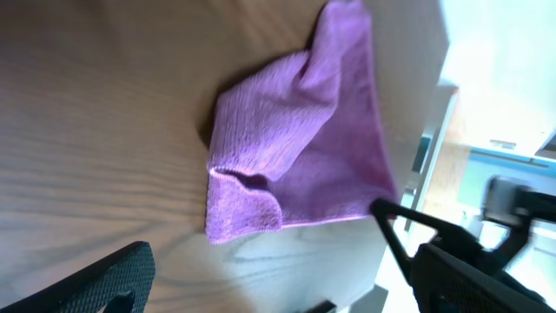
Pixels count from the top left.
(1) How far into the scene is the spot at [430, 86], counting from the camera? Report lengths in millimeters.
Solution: 813 millimeters.
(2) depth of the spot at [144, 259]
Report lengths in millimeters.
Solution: 91 millimeters.
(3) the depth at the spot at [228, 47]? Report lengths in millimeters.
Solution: 248 millimeters.
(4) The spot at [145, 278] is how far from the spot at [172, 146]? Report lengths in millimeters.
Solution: 154 millimeters.
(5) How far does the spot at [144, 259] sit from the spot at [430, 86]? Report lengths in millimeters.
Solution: 899 millimeters.
